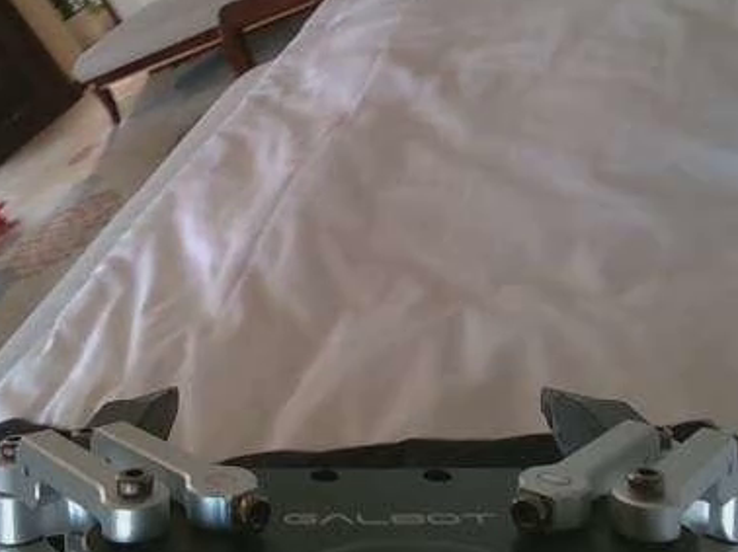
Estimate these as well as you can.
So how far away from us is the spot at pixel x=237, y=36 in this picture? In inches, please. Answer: 73.0 inches
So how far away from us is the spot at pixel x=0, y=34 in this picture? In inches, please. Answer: 182.4 inches
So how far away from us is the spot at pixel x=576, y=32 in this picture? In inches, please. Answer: 27.0 inches
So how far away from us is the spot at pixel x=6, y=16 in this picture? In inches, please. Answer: 184.1 inches
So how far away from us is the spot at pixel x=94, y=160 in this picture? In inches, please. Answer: 141.6 inches
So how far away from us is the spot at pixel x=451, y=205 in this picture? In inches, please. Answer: 22.5 inches
